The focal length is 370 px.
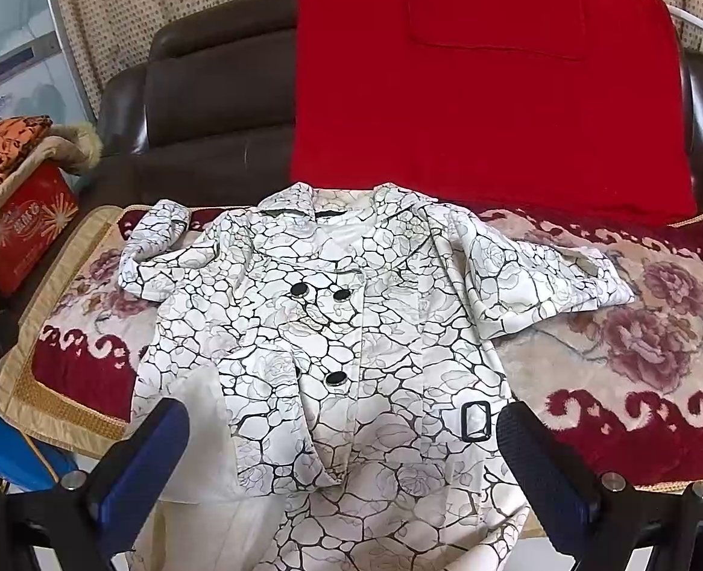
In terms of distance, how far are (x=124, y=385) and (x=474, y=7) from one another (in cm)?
94.1

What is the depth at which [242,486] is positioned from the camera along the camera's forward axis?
12.10 inches

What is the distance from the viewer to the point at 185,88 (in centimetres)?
80.5

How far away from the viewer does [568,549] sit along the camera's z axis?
6.0 cm

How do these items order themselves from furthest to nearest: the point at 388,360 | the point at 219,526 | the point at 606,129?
the point at 606,129
the point at 388,360
the point at 219,526

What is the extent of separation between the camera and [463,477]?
0.304 metres

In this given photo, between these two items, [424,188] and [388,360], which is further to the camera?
[424,188]

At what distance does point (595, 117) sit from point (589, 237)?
0.278 metres

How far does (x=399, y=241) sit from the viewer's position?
0.520 metres

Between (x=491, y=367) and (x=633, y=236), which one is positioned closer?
(x=491, y=367)

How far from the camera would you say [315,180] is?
74.6 centimetres

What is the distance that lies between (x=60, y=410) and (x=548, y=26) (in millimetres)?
1182

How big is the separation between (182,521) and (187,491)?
0.109 ft

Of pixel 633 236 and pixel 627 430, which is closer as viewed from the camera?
pixel 627 430

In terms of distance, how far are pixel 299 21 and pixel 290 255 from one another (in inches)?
22.45

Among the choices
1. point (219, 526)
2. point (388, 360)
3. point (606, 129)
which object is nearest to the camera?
point (219, 526)

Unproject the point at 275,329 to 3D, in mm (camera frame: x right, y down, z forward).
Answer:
(-92, 53, 443)

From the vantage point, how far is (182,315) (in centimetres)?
45.4

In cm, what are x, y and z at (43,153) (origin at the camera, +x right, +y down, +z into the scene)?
(-64.4, -28.0, 55.1)

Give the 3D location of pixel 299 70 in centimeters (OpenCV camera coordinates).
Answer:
(-10.9, -46.5, 70.6)

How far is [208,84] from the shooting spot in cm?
78.8

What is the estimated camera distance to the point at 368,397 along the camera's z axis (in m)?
0.374

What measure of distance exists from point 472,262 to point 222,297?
319mm
